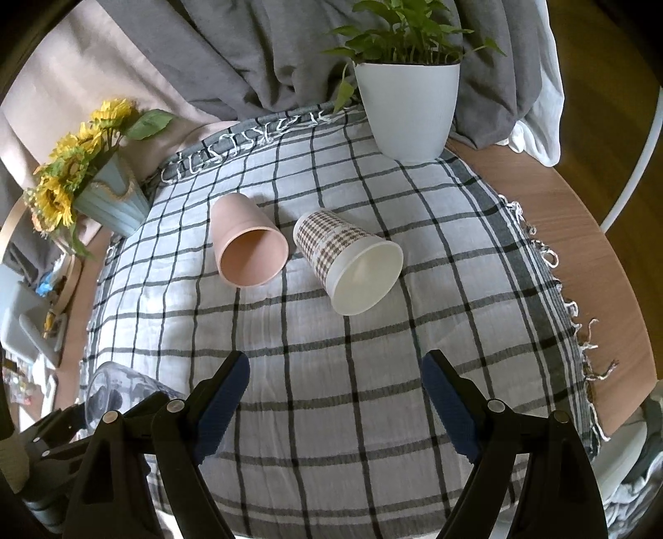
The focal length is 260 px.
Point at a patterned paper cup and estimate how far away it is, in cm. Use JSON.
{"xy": [357, 266], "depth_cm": 19.9}
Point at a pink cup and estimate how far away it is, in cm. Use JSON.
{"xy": [252, 249], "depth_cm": 27.1}
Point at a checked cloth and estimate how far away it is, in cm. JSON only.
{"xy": [335, 444], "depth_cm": 18.4}
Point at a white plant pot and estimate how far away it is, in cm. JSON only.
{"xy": [408, 102], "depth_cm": 23.9}
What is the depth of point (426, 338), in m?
0.21
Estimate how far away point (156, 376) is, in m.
0.24
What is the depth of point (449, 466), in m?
0.15
